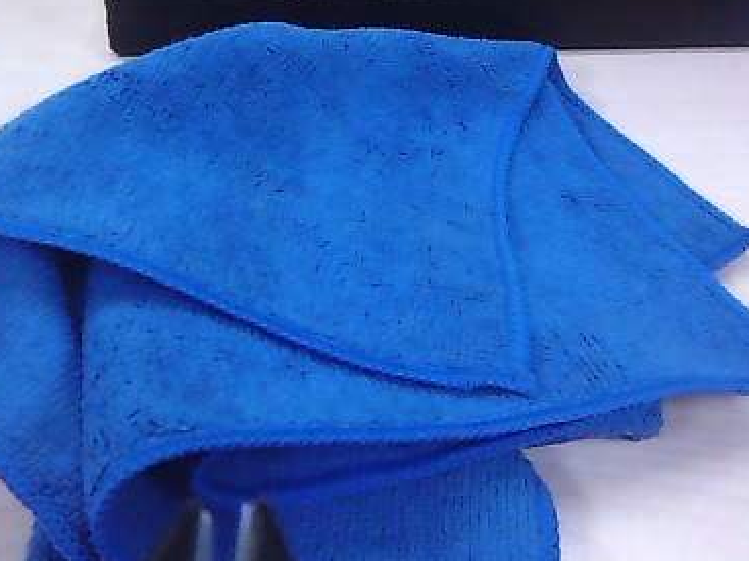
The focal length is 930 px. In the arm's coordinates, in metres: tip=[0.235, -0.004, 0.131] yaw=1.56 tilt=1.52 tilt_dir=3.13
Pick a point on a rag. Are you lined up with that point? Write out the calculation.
Rag: at (323, 296)
Where the gripper would land if lowered straight down: below the image
Error right in the image ≈ 0.008 m
Error up in the image ≈ 0.109 m
Image right, in the arm's axes = (cos(yaw), sin(yaw)) = (cos(1.56), sin(1.56)) = (0.011, 1.000)
Image up, in the arm's axes = (-sin(yaw), cos(yaw)) = (-1.000, 0.011)
Move = error right * image right + error up * image up = 0.008 * (0.011, 1.000) + 0.109 * (-1.000, 0.011) = (-0.109, 0.009) m
Target = tip + move = (0.235, -0.004) + (-0.109, 0.009) = (0.126, 0.005) m
Length of the move = sqrt((-0.109)^2 + 0.009^2) = 0.109 m
Lined up (within 0.02 m)? 0.109 >= 0.02, so no
